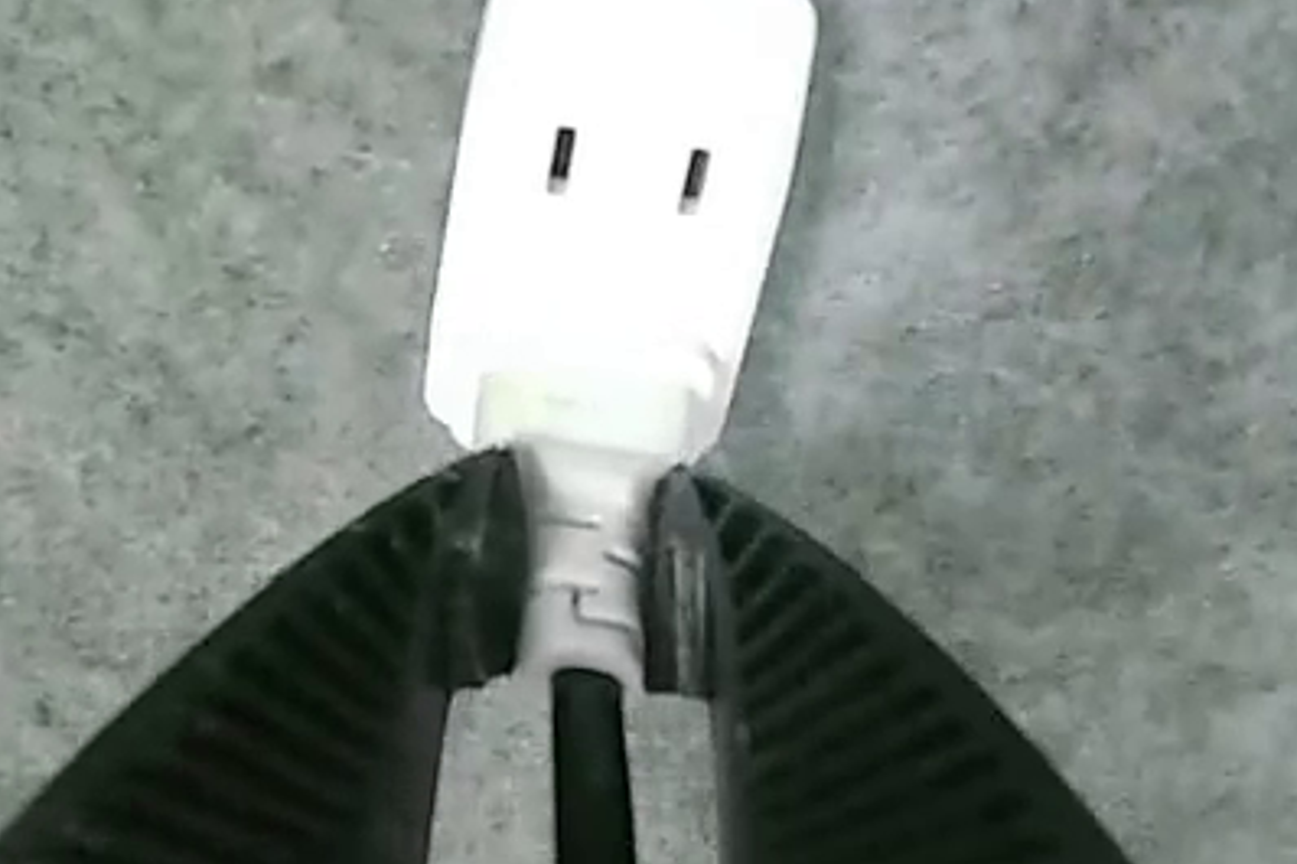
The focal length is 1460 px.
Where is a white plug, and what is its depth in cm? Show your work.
Location: (640, 79)
Edge pixels: (447, 228), (761, 285)
Span in the image = sqrt((761 - 447)^2 + (285 - 228)^2) = 319 px
Actual span: about 2.9 cm
Depth = focal length * actual span / span in the image = 1460 * 2.9 / 319 = 13.3 cm
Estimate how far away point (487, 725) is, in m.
0.18
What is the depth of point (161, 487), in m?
0.17
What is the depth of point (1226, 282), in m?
0.16
